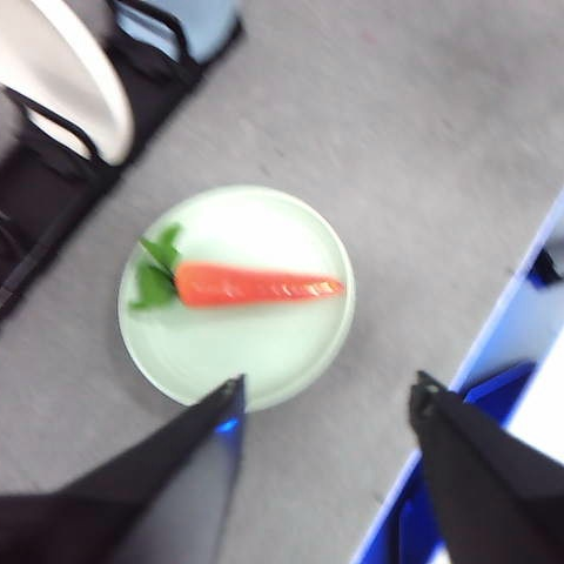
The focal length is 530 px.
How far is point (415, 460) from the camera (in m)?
0.428
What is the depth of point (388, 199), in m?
0.503
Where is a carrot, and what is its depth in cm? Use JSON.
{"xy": [205, 284], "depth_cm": 45.3}
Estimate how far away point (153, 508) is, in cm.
7.7
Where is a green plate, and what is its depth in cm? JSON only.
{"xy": [282, 346], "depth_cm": 46.3}
